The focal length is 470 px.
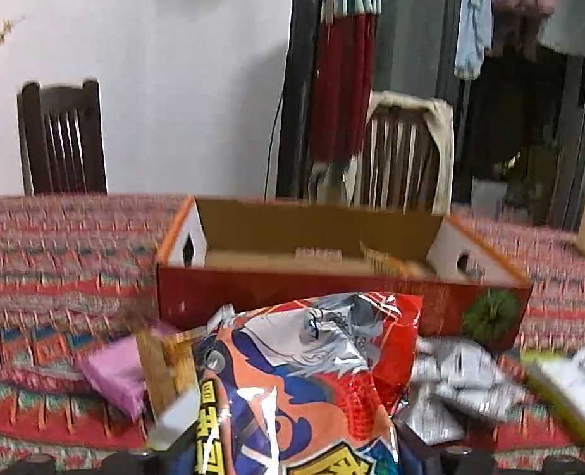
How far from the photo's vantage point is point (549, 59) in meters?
3.480

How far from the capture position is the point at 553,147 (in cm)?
366.1

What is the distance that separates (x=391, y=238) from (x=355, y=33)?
1.259 meters

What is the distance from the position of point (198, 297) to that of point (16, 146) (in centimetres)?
80.6

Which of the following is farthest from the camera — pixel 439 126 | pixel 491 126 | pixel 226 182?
pixel 491 126

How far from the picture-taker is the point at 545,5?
2.397 meters

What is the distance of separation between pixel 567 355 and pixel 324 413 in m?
0.388

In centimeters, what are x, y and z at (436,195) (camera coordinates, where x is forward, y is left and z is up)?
(187.6, -58.3, 18.4)

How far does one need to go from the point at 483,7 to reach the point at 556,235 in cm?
224.3

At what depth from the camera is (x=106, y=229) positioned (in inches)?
25.74

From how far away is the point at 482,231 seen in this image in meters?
0.824

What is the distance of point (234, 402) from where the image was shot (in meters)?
0.137

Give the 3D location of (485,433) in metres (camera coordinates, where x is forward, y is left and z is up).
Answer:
(0.297, -0.139, -0.136)

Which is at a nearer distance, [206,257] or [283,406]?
[283,406]

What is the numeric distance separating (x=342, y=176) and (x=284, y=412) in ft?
5.533

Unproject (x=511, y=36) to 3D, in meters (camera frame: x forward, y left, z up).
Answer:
(3.059, -1.599, 1.571)

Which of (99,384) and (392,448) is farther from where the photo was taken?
(99,384)

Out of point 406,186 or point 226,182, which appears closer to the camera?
point 406,186

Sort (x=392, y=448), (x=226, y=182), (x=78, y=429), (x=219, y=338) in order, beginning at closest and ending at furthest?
(x=392, y=448) → (x=219, y=338) → (x=78, y=429) → (x=226, y=182)

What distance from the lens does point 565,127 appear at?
3593mm

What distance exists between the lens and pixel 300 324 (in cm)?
16.5

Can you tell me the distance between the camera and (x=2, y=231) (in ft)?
2.080

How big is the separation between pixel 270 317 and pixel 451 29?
2353 millimetres
